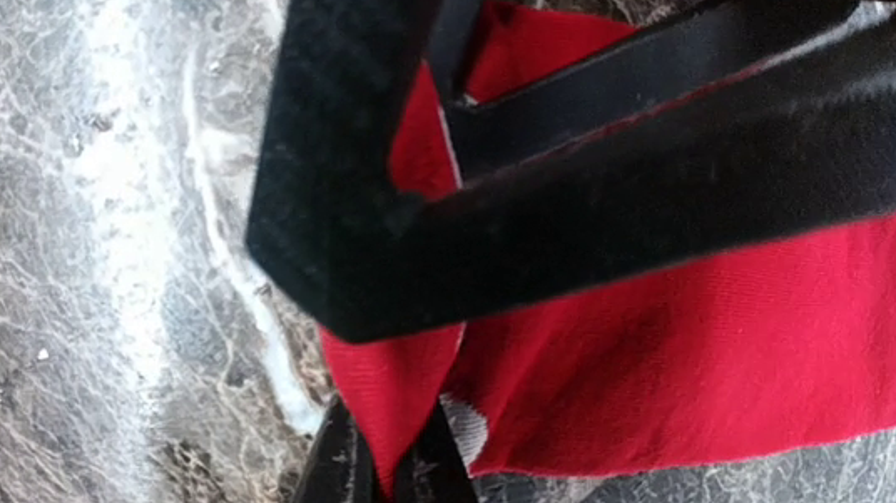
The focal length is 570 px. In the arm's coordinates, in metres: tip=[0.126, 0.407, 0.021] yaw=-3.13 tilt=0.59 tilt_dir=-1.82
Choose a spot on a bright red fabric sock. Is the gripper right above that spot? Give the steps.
Bright red fabric sock: pixel (784, 345)
Where the gripper would land: (371, 393)
Gap right in the picture ≈ 0.088 m
Gap up in the picture ≈ 0.002 m
Picture right, in the arm's axes = (cos(yaw), sin(yaw)) = (cos(-3.13), sin(-3.13)) = (-1.000, -0.012)
Picture up, in the arm's axes = (-sin(yaw), cos(yaw)) = (0.012, -1.000)
Move = gap right × picture right + gap up × picture up = 0.088 × (-1.000, -0.012) + 0.002 × (0.012, -1.000) = (-0.088, -0.003) m
Target = tip + move = (0.126, 0.407) + (-0.088, -0.003) = (0.038, 0.404) m
Distance to move = √((-0.088)² + (-0.003)²) = 0.088 m
Lined up (within 0.02 m)? 0.088 ≥ 0.02, so no
